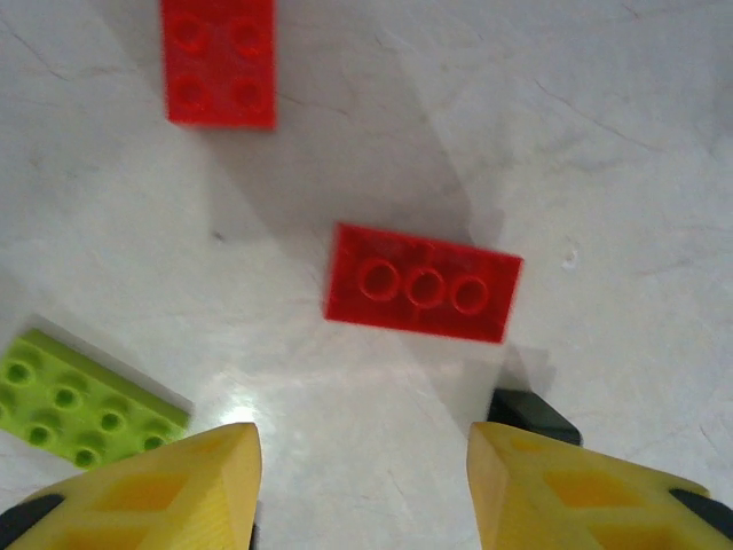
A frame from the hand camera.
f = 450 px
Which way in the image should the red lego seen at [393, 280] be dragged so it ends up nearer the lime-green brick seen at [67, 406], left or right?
left
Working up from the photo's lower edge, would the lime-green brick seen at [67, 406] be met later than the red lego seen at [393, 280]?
no
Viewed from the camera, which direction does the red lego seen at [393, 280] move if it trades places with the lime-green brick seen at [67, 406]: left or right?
left
